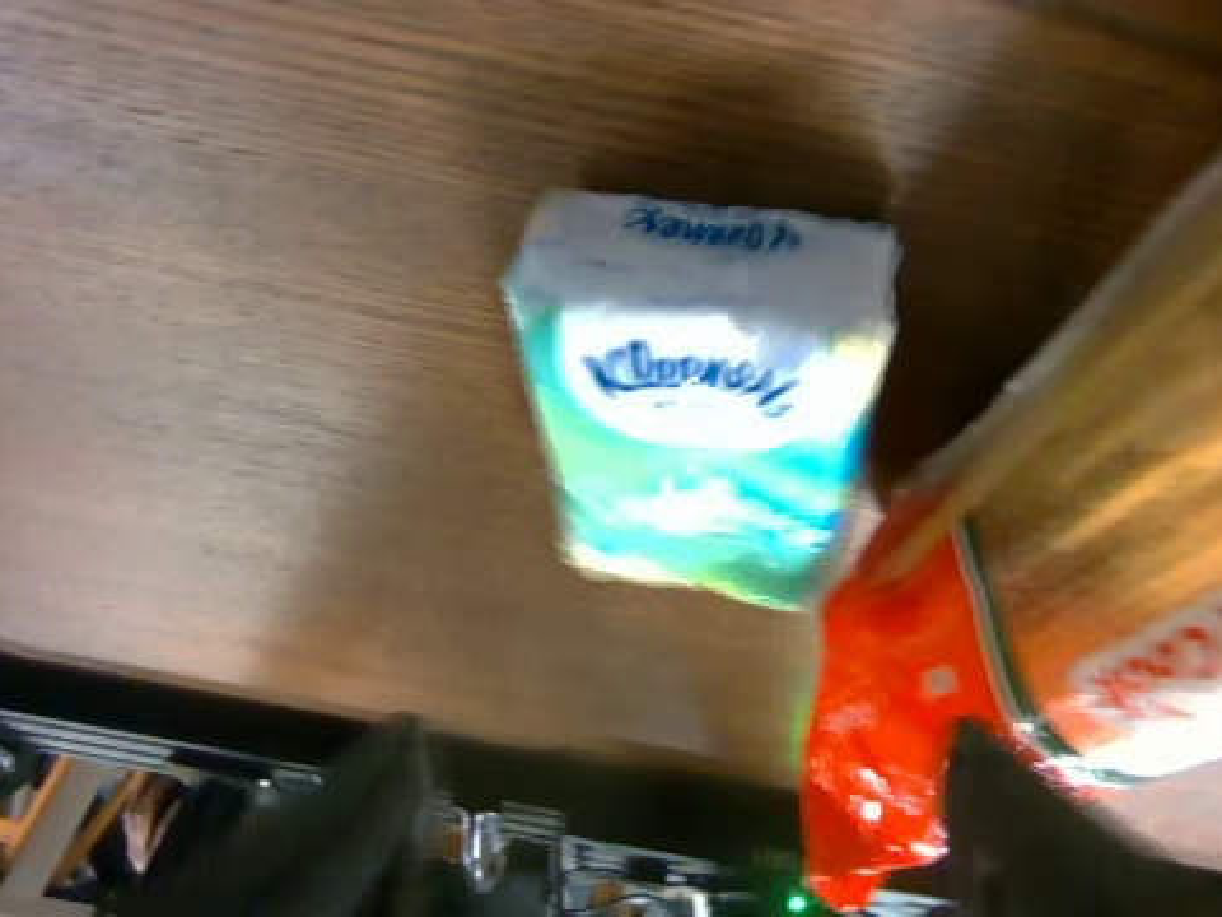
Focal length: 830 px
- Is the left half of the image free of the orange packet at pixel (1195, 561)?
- Yes
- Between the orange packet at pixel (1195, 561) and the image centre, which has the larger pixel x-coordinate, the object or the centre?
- The object
